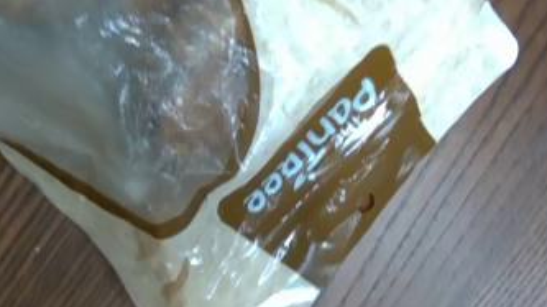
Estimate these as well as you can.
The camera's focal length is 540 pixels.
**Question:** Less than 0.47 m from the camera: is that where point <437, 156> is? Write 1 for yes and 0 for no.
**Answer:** 1

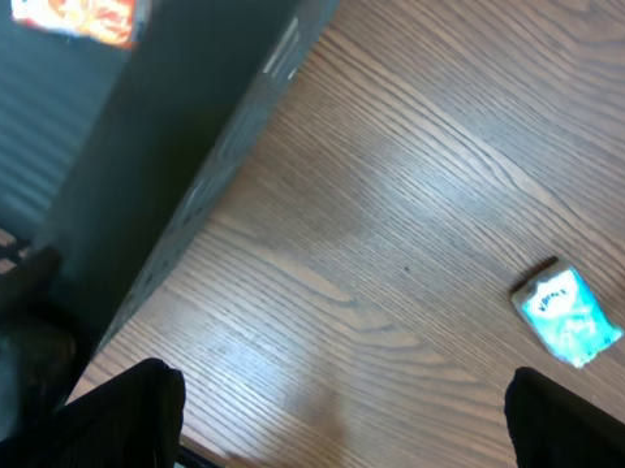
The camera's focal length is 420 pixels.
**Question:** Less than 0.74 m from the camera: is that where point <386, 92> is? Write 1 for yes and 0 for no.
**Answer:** 1

